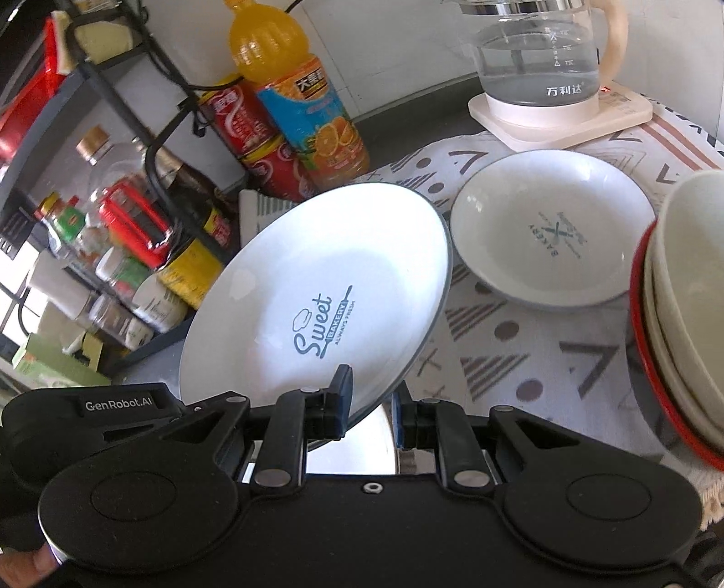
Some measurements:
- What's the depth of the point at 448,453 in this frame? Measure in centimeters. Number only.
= 6.5
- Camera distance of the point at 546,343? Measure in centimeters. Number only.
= 20.2
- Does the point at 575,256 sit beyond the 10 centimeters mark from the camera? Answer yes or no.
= yes
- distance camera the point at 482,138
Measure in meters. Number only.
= 0.344
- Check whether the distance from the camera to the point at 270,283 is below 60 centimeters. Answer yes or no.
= yes
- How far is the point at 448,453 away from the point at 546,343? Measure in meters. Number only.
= 0.173
